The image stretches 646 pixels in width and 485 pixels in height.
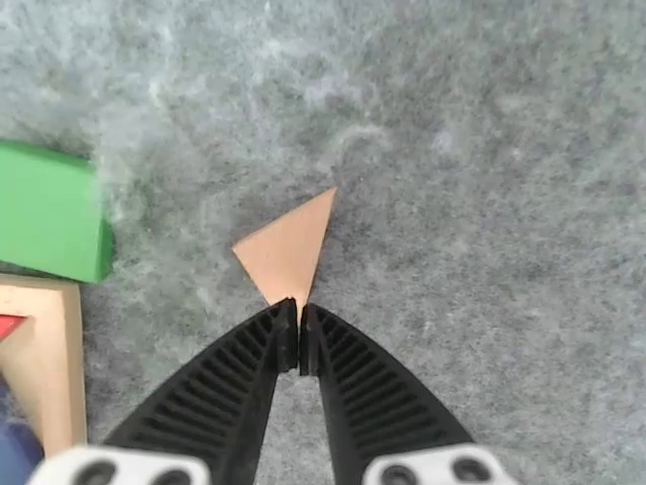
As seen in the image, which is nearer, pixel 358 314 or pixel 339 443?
pixel 339 443

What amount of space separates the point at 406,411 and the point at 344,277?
58 mm

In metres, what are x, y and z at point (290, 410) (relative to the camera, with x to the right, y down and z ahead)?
(-0.014, 0.056, 0.152)

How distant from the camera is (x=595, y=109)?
0.414 ft

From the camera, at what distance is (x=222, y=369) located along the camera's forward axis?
3.84 inches

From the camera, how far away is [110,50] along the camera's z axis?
128mm

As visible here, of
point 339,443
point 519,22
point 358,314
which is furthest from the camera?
point 358,314

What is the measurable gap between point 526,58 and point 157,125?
0.105 metres

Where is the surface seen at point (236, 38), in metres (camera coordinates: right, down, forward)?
(-0.027, -0.056, 0.126)

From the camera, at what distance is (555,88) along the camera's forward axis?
12.5cm

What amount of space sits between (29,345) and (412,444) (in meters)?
0.134

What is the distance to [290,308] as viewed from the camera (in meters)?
0.125

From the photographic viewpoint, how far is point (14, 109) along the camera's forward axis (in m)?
0.133

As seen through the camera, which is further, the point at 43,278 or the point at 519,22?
the point at 43,278

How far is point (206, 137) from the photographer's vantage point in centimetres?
13.3

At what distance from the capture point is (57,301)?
13.8 centimetres

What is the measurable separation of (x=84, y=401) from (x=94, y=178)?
0.079 metres

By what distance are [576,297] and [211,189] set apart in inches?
4.52

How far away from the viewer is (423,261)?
0.454 ft

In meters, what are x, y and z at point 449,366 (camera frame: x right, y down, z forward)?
(0.037, 0.039, 0.145)

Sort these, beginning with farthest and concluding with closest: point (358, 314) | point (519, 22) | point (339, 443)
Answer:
point (358, 314)
point (519, 22)
point (339, 443)
